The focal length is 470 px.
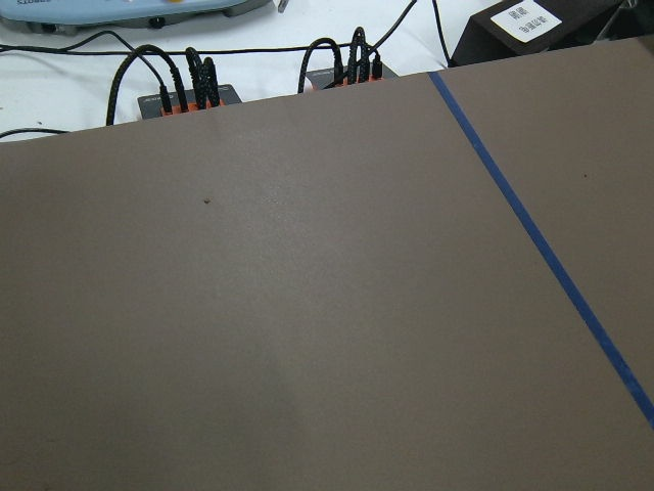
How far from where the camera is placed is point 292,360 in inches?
10.59

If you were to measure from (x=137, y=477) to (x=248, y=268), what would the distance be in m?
0.12

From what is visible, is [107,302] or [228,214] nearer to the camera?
[107,302]

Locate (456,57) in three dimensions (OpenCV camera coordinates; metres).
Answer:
(0.152, -0.221, 0.562)

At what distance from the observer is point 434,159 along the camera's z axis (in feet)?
1.19

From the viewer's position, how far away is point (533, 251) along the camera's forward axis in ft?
1.09

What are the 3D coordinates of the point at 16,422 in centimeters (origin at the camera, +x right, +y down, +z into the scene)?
(-15.4, 8.8, 23.2)

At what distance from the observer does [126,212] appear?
29.9 cm

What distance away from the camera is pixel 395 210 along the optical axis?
0.33m

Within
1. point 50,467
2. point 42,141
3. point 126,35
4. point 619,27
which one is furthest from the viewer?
point 619,27

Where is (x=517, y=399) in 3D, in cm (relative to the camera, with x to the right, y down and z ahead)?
(11.2, 9.2, 27.9)

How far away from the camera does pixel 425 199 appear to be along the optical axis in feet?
1.12

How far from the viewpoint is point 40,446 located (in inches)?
9.01

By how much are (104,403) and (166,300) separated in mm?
62

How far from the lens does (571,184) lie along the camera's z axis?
37.1 cm

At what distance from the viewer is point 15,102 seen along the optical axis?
45.2 cm

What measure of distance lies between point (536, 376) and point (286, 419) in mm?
154

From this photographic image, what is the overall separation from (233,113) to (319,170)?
3.12 inches

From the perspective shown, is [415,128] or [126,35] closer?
[415,128]

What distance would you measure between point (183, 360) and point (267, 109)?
0.20 meters

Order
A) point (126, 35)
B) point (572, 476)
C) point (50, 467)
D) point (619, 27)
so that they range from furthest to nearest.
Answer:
point (619, 27) → point (126, 35) → point (572, 476) → point (50, 467)

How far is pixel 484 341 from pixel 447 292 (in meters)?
0.04
